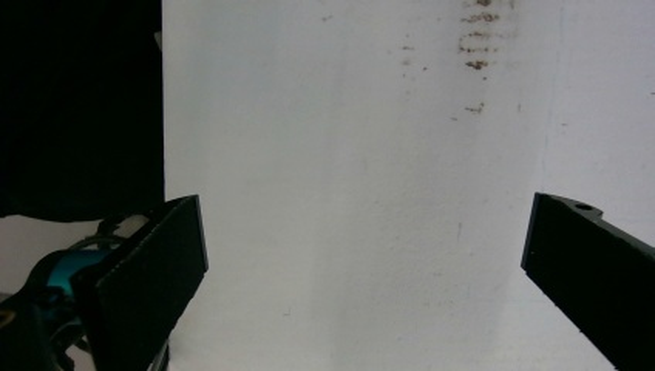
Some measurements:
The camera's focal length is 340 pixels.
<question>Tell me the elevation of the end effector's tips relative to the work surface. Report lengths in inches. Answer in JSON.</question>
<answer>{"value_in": 6.0}</answer>
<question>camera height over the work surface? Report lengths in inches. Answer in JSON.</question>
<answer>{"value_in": 10.4}</answer>
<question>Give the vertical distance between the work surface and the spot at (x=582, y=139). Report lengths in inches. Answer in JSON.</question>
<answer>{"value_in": 0.0}</answer>
